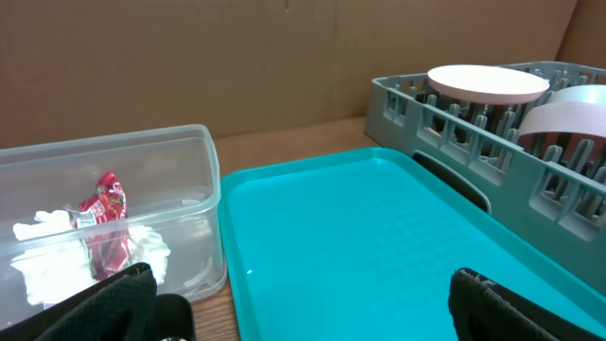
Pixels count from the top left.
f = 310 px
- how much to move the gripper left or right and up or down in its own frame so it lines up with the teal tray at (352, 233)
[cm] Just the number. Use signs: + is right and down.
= (5.7, 15.2)
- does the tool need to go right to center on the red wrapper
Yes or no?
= No.
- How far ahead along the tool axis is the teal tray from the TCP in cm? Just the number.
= 22.1
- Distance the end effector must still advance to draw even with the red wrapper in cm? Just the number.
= 20.8
